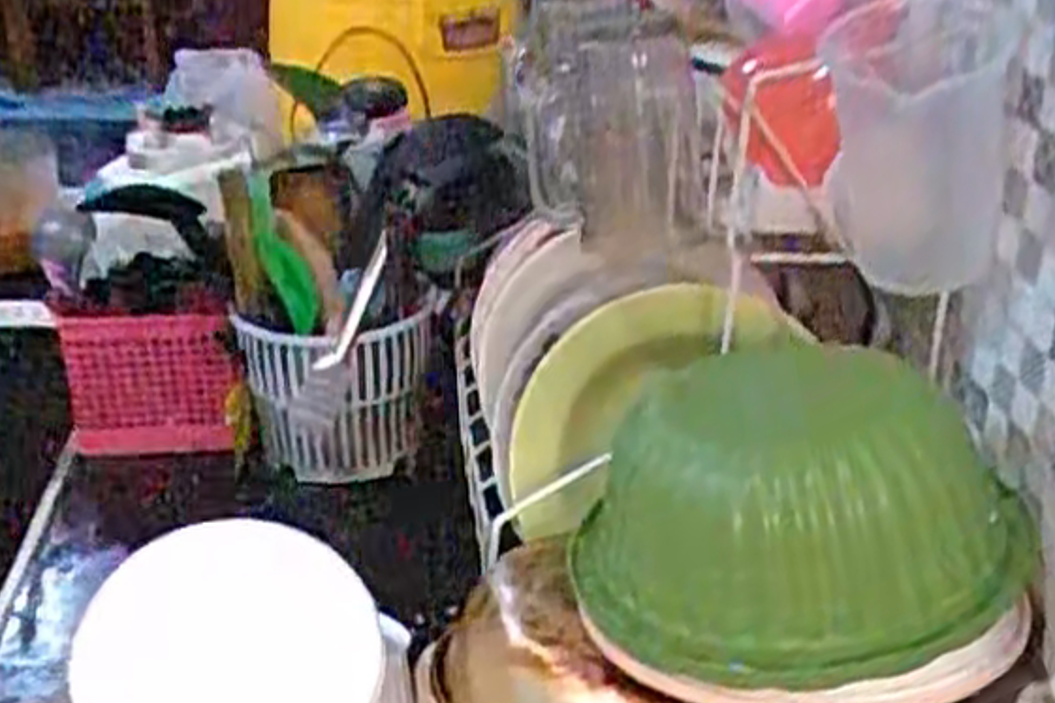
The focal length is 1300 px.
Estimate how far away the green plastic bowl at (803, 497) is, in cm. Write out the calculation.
Opposite edges: (570, 549), (1036, 549)
Actual span ~ 22.9 cm
Apparent span = 1036 - 570 = 466 px
Distance from the camera = focal length * actual span / apparent span = 1300 * 22.9 / 466 = 63.9 cm
